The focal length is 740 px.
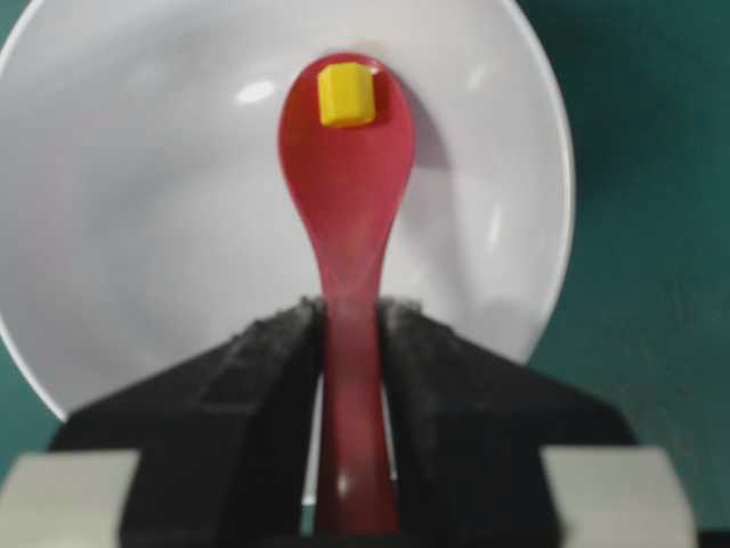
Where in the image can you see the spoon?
(348, 171)

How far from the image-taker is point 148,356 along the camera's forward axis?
0.217 meters

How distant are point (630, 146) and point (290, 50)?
105mm

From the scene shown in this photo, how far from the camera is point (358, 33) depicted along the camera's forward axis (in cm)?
20.2

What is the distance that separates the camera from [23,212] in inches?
7.92

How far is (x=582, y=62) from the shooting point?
225mm

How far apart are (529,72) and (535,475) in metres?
0.119

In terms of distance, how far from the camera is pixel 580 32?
0.224 metres

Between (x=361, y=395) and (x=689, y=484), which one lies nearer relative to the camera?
(x=361, y=395)

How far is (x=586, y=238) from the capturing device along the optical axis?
0.746 feet

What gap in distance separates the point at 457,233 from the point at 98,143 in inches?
4.18

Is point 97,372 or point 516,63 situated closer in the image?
point 516,63

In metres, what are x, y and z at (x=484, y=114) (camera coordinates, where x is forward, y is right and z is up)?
(0.188, 0.031, 0.043)

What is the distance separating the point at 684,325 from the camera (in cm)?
22.4

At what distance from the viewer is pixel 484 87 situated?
0.185 metres

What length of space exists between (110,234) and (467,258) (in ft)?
0.344

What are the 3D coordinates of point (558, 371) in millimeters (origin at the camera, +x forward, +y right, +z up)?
(231, 62, -27)

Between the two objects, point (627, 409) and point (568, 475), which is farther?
point (627, 409)
